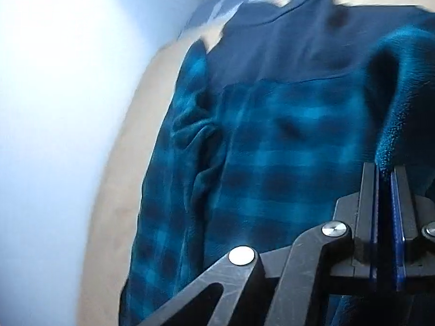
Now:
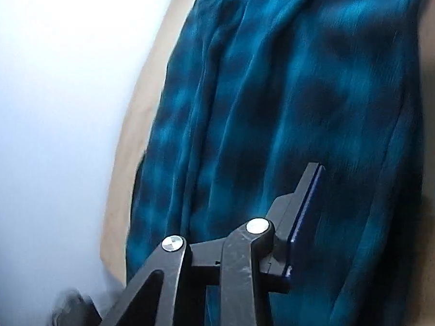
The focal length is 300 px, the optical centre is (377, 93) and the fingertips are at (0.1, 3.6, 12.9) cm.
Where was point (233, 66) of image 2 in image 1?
[221, 222]
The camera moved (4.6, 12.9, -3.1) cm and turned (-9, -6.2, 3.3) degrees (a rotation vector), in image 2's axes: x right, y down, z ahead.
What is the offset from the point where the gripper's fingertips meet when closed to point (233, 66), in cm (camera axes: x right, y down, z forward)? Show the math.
In image 1: (221, 222)
Lens distortion: too large to triangulate
Depth by eye ≈ 30.8 cm
Right of the camera ≈ -16.2 cm
Down from the camera ≈ -3.1 cm
Offset = (right, down, depth) − fingertips = (-16.2, -3.1, 30.8) − (0.1, 3.6, 12.9) = (-16.3, -6.7, 17.9) cm
Between the fingers? no
